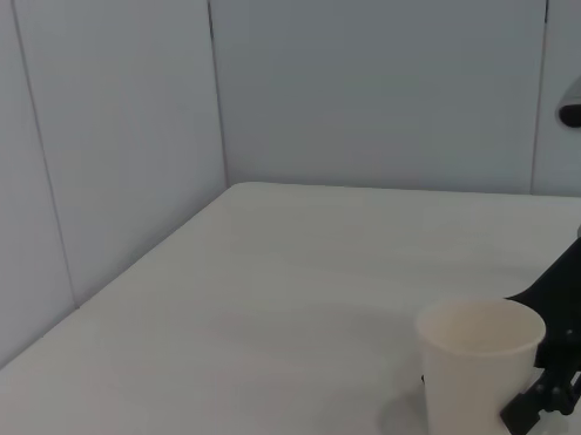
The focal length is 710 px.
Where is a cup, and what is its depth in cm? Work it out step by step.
Pixel: (463, 409)
Endpoints: (425, 387), (532, 374)
Apparent span = sqrt((532 - 425)^2 + (387 - 374)^2) = 108 px
Physical span: about 6.1 cm
Depth = focal length * physical span / apparent span = 710 * 6.1 / 108 = 40.1 cm
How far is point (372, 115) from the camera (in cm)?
89.6
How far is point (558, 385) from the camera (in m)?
0.412
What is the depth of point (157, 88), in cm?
78.6
